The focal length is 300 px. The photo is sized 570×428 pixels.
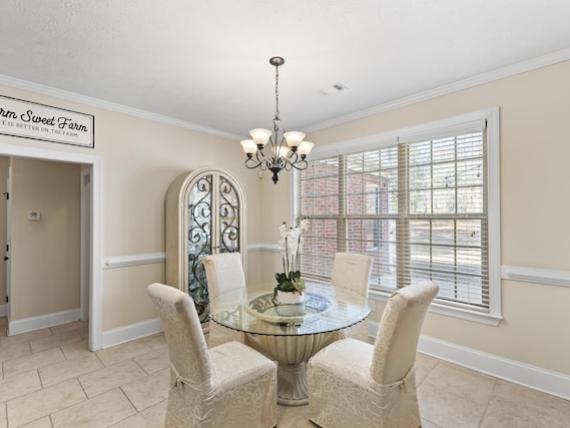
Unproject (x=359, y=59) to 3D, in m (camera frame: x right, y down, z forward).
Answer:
(0.59, -1.24, 2.44)

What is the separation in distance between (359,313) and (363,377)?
51cm

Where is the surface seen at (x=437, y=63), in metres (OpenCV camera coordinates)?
(1.26, -1.24, 2.53)

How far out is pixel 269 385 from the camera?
198 centimetres

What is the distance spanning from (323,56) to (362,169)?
63.1 inches

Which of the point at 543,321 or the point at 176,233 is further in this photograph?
the point at 176,233

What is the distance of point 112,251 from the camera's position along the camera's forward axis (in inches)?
133

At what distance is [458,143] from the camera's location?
2942 mm

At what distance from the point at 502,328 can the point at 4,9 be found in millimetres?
4313

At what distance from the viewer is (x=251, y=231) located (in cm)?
478

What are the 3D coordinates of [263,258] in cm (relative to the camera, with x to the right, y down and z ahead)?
(-34, 71, 486)

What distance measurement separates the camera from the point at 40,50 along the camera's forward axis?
2274 mm

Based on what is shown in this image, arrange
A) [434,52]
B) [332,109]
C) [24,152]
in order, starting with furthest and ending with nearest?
[332,109]
[24,152]
[434,52]

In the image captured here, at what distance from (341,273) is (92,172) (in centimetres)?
283

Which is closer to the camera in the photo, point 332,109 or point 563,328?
point 563,328

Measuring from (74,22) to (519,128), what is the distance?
11.3ft

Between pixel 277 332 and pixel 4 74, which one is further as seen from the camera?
pixel 4 74

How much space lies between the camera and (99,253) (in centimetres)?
327

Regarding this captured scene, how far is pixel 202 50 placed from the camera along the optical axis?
228 cm

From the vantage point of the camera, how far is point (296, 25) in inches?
78.3

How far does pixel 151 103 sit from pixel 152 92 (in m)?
0.33

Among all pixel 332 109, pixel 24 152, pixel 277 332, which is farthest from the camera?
pixel 332 109

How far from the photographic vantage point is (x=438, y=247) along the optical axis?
3.06 metres
